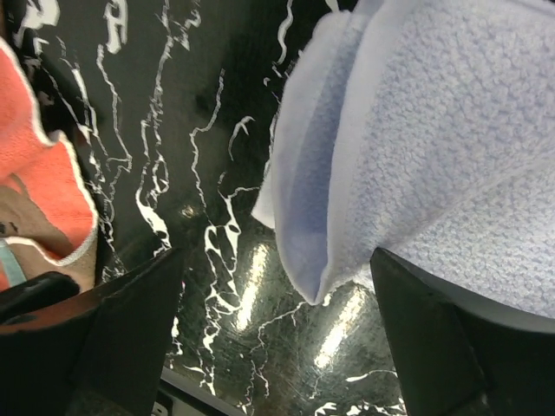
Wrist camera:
* **hand lateral shift for the towel near 440,178:** 6.1 centimetres to the right
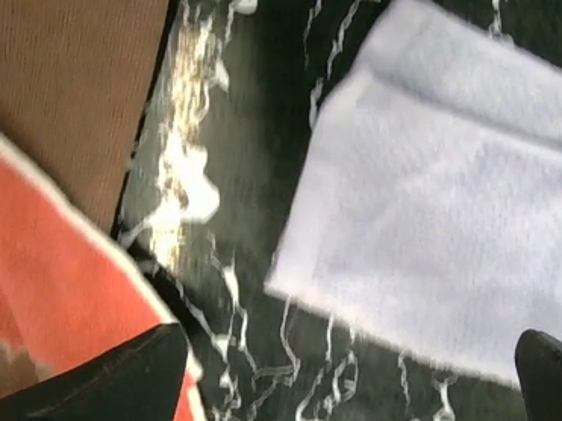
* **hand lateral shift for the cloth near 485,199:** 5.3 centimetres to the right
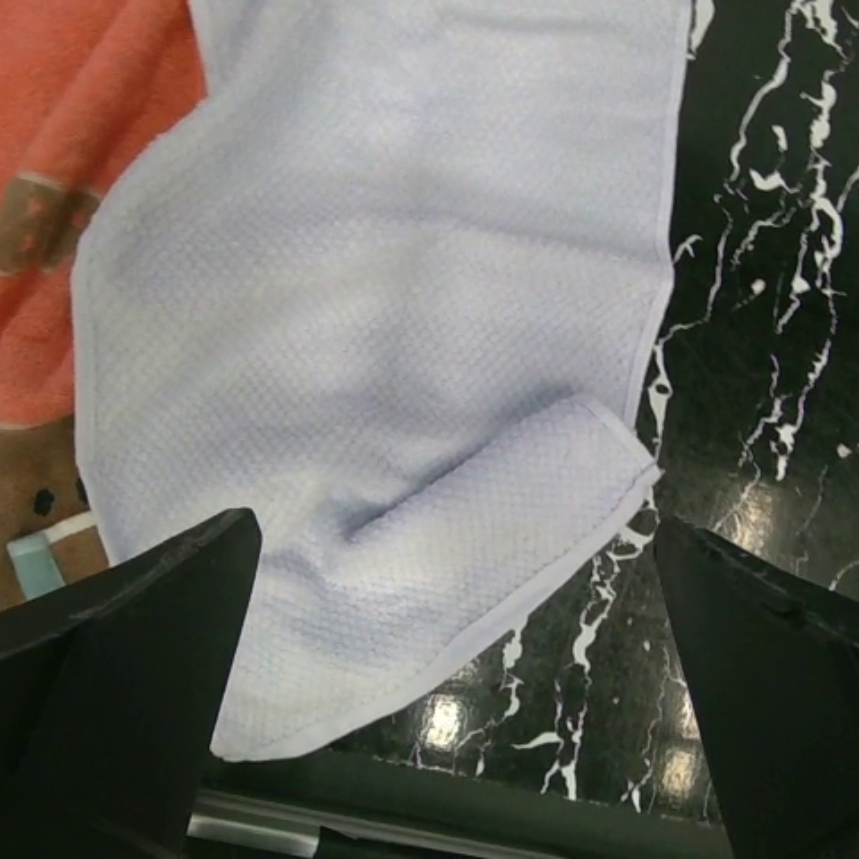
* **hand lateral shift for the orange towel near 63,88:** 15.9 centimetres to the left
